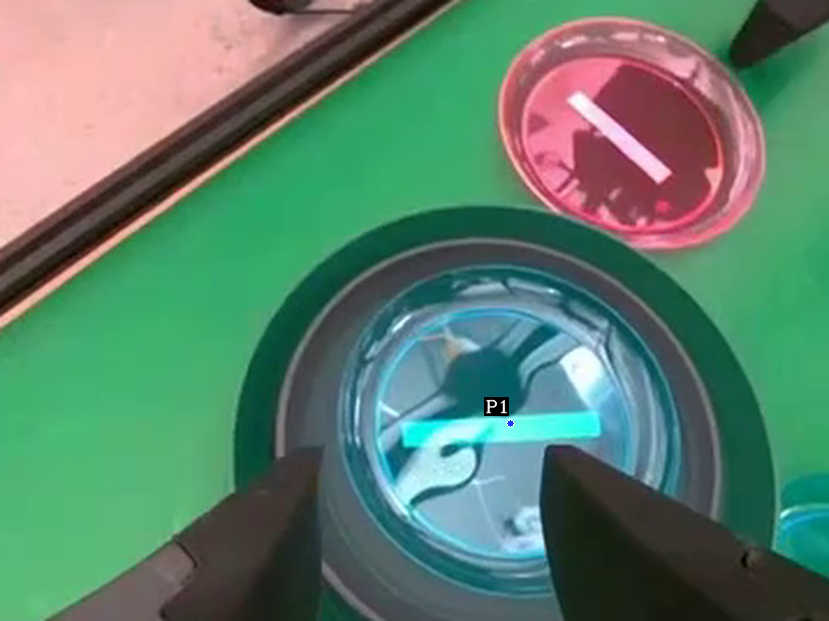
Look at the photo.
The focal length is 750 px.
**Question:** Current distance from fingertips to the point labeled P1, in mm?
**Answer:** 242 mm

